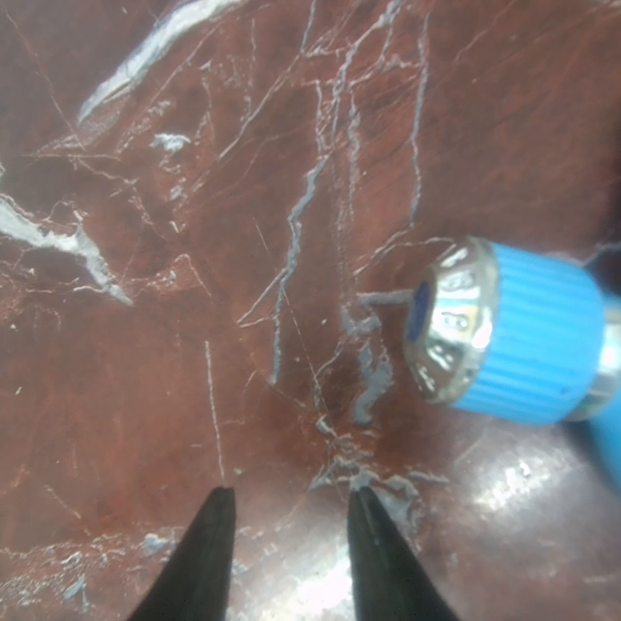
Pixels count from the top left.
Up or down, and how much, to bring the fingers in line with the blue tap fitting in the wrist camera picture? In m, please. 0.050m up.
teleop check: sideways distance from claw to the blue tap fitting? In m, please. 0.046m to the right.
